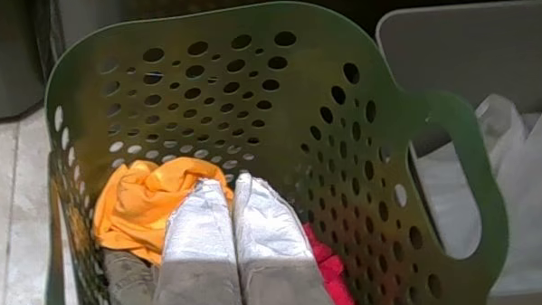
<question>Estimate depth: pixel [80, 187]. Answer in millimeters. No need to be exact.</question>
<answer>522 mm</answer>
<question>Guess how far pixel [40, 164] is from the lens. Answer in millimeters. No need to be exact.</question>
<answer>705 mm</answer>
<question>What depth would a depth sensor at the camera report for pixel [286, 83]? Answer in millimeters. No need to be exact.</question>
<answer>569 mm</answer>
<question>What is the distance between pixel [255, 60] and pixel [80, 187], measured point to point? Answer in millimeters. No need to be exact.</question>
<answer>196 mm</answer>
